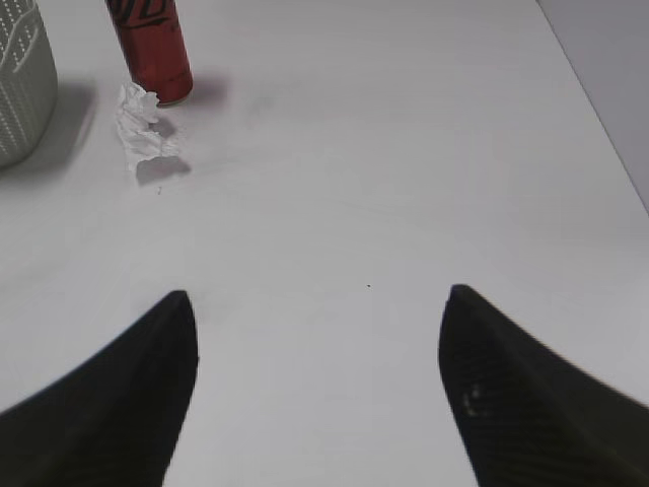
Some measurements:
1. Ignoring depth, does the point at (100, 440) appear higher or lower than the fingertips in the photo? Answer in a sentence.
The point at (100, 440) is lower in the photo.
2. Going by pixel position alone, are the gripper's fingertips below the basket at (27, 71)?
Yes.
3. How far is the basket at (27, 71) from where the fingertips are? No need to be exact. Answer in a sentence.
I'd put it at 438 millimeters.
